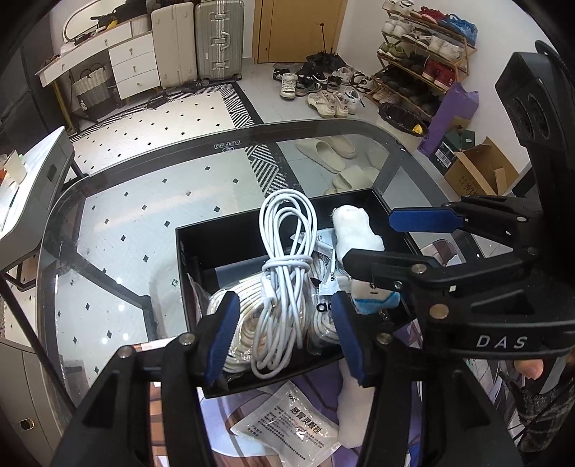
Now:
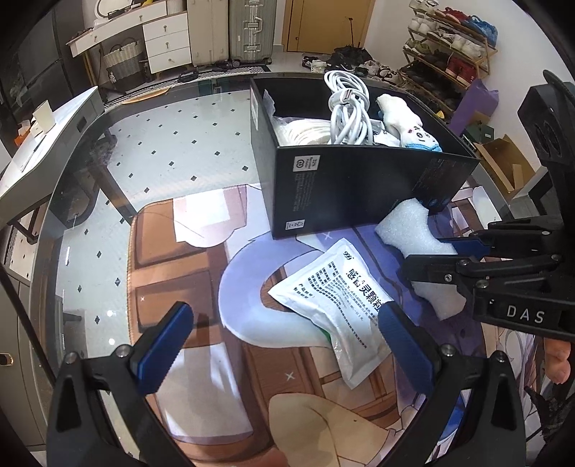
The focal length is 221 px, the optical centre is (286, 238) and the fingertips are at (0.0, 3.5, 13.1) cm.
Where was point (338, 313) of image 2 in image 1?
[281, 444]
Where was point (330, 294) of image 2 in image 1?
[276, 430]
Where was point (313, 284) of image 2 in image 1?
[263, 423]
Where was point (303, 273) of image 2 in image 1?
[254, 416]
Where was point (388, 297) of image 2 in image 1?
[327, 421]
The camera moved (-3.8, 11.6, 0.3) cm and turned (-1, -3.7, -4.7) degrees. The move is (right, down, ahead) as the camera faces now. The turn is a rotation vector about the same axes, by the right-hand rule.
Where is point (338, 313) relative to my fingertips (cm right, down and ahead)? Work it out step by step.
Same point in image 1: (281, 444)
Lens distortion: too large to triangulate
Estimated depth ≈ 11.5 cm
Right of the camera ≈ 2.9 cm
Down from the camera ≈ 4.2 cm
From the fingertips = (right, down, depth) - fingertips = (2.9, 4.2, 11.5) - (0.0, 3.5, 13.1) = (2.9, 0.7, -1.6) cm
Is that point where the fingertips would close? maybe
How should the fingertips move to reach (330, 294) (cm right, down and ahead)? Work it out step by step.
Same point in image 1: (276, 430)
Lens distortion: too large to triangulate
Estimated depth ≈ 12.6 cm
Right of the camera = (x - centre x) · depth / focal length = (330 - 286) · 12.6 / 221 = 2.5 cm
Down from the camera = (y - centre y) · depth / focal length = (294 - 238) · 12.6 / 221 = 3.2 cm
From the fingertips = (right, down, depth) - fingertips = (2.5, 3.2, 12.6) - (0.0, 3.5, 13.1) = (2.5, -0.3, -0.5) cm
Is that point where the fingertips would close? maybe
